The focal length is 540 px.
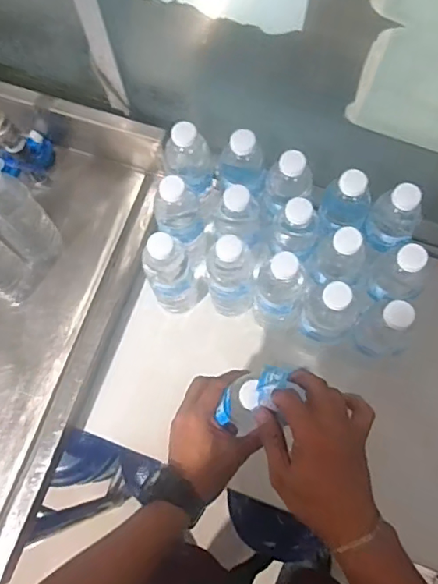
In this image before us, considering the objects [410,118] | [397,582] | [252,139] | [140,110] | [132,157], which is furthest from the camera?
[132,157]

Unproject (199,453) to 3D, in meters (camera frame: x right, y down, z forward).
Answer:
(-0.021, 0.176, 0.583)

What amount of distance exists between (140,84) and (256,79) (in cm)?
16.9

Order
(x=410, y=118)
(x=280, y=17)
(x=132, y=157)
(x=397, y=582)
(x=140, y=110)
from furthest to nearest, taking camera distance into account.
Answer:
(x=132, y=157)
(x=140, y=110)
(x=410, y=118)
(x=280, y=17)
(x=397, y=582)

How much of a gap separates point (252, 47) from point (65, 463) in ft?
3.14

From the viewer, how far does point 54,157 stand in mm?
841

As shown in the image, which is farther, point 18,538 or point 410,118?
point 18,538

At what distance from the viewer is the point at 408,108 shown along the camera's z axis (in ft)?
1.88

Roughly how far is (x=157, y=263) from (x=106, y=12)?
293mm

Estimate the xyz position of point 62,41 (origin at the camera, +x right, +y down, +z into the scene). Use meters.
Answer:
(-0.219, -0.350, 0.748)

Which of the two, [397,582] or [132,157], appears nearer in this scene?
[397,582]

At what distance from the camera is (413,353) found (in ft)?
2.61

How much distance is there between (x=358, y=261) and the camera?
68.8 cm

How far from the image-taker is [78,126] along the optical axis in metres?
0.84

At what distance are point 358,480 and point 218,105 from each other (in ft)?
1.55

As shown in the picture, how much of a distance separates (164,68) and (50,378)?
44.3 cm

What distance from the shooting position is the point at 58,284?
0.80 m

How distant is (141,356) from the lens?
2.593 ft

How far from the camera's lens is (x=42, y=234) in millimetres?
718

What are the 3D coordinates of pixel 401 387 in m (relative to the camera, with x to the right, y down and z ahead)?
(0.269, 0.141, 0.795)

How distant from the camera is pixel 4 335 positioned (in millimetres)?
771

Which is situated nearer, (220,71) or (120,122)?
(220,71)

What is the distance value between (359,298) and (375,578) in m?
0.33
